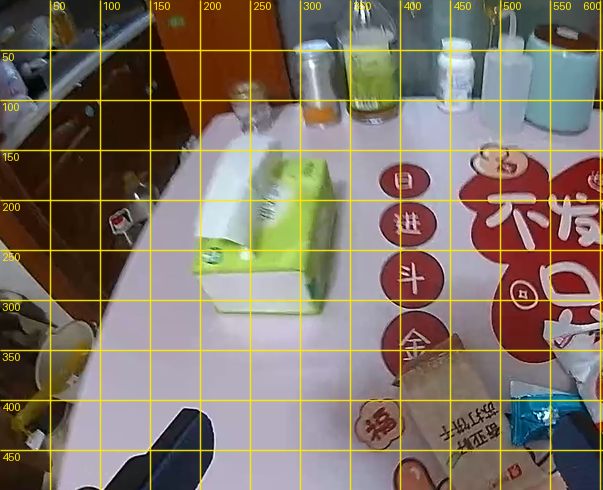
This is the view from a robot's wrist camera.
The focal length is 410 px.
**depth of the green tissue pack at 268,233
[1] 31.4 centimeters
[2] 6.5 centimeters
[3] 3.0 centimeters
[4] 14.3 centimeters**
1

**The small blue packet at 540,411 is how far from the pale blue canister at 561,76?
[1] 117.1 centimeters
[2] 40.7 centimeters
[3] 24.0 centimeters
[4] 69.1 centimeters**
2

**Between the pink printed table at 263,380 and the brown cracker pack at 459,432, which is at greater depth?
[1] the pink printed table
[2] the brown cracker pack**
1

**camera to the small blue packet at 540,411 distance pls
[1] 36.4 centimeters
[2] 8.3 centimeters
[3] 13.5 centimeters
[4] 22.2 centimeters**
4

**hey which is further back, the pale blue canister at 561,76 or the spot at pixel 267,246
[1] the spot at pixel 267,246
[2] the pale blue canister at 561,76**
2

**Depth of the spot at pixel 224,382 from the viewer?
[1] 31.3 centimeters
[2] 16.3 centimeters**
1

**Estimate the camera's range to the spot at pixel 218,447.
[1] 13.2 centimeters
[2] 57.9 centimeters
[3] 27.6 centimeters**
3

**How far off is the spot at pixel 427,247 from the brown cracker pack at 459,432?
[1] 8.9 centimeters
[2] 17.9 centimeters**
2

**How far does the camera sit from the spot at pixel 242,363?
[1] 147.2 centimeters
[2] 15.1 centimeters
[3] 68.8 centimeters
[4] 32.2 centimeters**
4

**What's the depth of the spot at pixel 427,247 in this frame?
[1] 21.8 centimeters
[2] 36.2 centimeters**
2

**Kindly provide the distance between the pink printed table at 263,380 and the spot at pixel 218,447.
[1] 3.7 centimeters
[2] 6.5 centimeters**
2

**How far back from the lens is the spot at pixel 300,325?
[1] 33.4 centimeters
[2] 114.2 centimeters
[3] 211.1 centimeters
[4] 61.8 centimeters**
1

